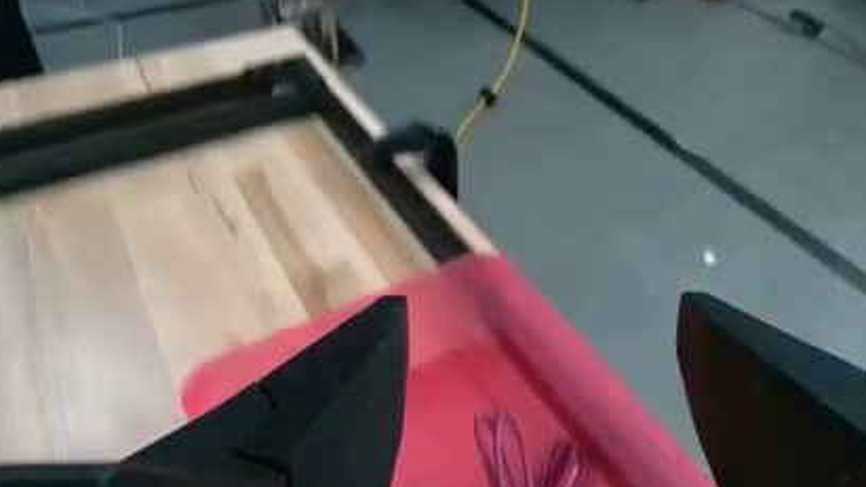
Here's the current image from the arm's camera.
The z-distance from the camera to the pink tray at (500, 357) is 428 mm.
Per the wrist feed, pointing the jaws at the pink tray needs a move down.
